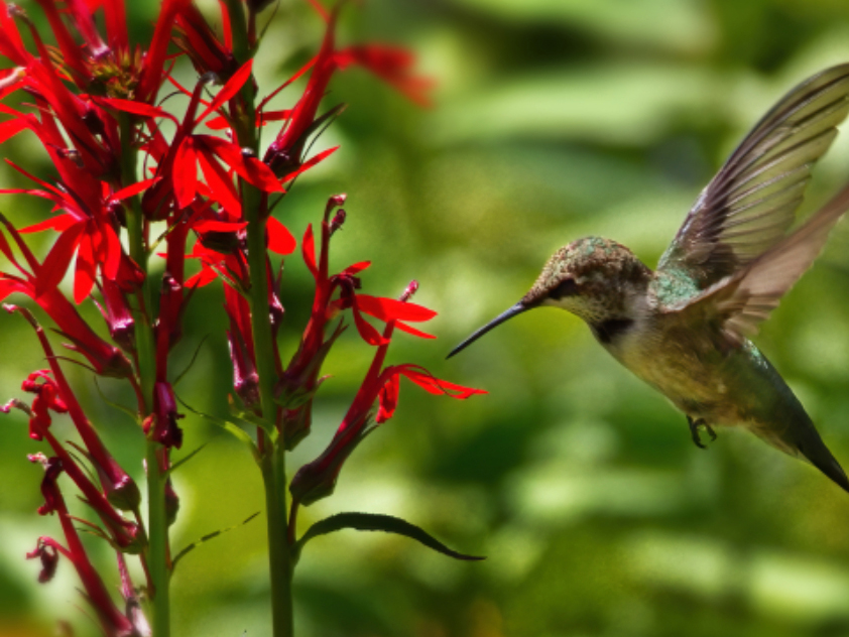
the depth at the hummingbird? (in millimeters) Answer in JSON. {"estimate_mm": 365}
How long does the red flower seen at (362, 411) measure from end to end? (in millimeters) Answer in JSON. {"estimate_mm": 35}
